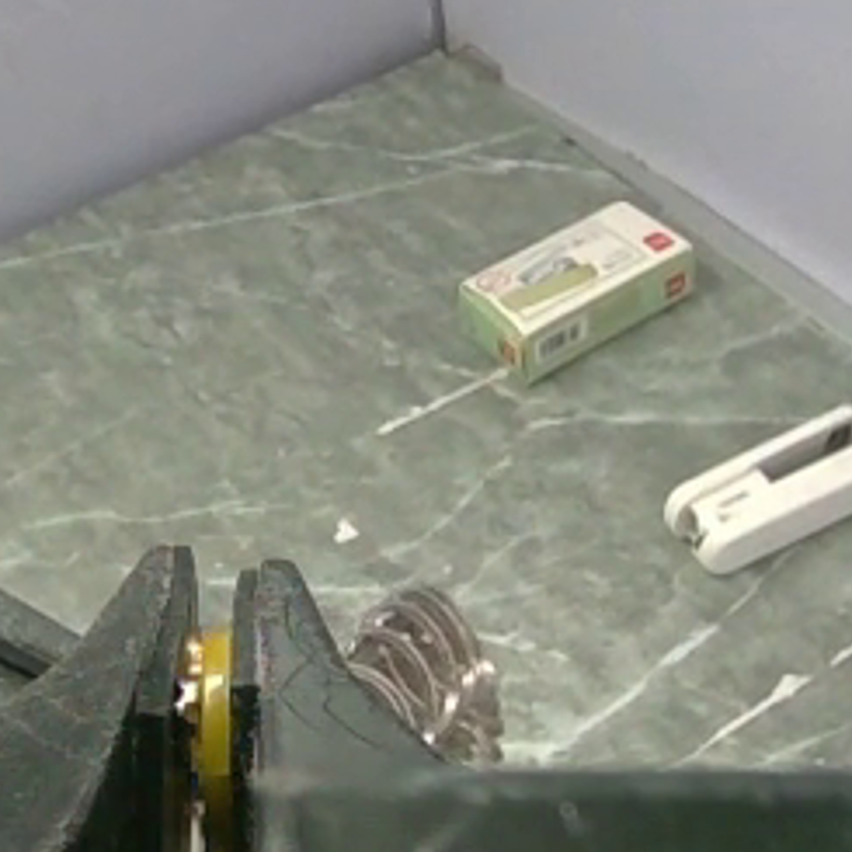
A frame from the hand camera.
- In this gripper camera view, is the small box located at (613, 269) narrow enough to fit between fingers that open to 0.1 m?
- yes
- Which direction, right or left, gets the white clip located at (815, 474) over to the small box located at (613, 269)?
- left
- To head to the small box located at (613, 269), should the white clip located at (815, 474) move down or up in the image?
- up
